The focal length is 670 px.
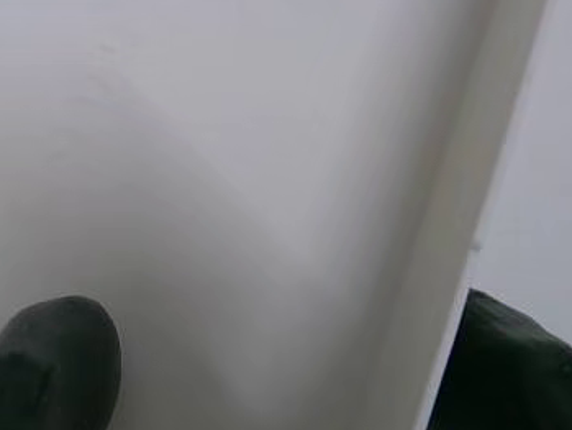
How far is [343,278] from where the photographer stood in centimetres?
10.9

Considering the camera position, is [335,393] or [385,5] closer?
[335,393]

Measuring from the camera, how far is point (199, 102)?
0.13 meters

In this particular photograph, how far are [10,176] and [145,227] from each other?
0.109 feet

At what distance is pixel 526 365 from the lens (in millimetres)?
74

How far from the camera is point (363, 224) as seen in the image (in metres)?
0.11

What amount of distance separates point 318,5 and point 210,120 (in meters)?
0.03

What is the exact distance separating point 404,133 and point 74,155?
0.204ft

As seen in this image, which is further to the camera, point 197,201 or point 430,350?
point 197,201

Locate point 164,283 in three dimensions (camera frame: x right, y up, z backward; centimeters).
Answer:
(-2.1, -1.2, -11.3)

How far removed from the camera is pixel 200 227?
0.387 ft

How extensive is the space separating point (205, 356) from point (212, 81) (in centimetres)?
5.5

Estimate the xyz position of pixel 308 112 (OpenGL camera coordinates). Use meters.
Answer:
(0.004, 0.018, -0.125)

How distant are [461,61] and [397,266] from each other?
0.04 meters

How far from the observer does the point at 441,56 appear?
0.420ft

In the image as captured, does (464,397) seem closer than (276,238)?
Yes

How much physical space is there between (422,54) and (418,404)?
2.70 inches

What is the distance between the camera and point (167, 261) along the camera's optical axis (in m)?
0.12

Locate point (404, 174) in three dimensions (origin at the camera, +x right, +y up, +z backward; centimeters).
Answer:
(2.0, 0.7, -11.7)

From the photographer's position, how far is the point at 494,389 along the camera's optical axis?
75 mm

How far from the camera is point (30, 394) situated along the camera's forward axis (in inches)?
2.50
